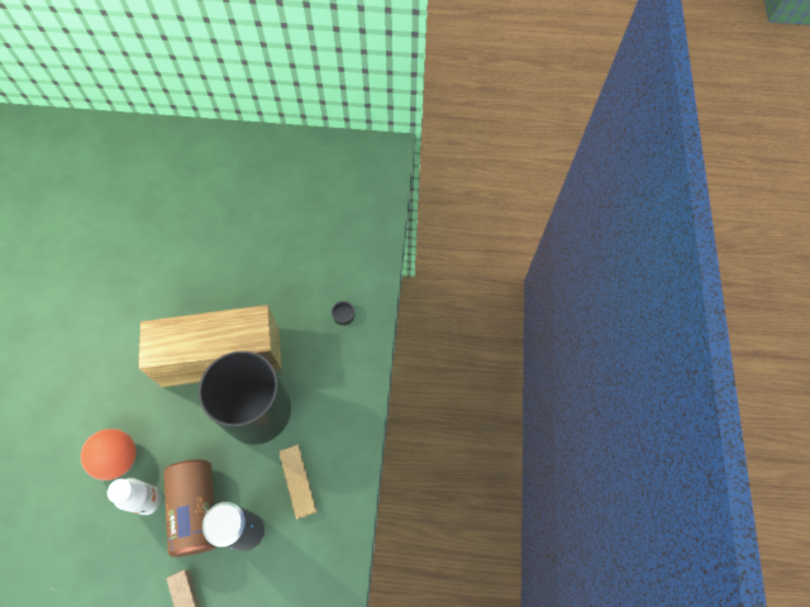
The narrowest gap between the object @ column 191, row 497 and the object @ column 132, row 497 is 1.8 cm.
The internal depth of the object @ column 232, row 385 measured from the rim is 12.4 cm.
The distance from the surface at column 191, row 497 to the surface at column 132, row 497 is 7.7 cm.
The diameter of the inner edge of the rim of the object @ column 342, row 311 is 3.3 cm.
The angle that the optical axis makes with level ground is 65°.
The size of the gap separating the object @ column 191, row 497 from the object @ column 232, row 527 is 0.9 cm.
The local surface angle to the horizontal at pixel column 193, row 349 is 0°.
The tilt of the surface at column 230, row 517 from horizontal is 0°.
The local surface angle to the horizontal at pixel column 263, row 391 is 0°.
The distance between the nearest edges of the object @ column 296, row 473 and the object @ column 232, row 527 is 4.7 cm.
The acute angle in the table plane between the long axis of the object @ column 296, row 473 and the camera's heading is 20°.
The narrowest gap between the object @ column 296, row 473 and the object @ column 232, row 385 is 2.4 cm.
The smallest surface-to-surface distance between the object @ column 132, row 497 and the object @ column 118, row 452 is 2.3 cm.
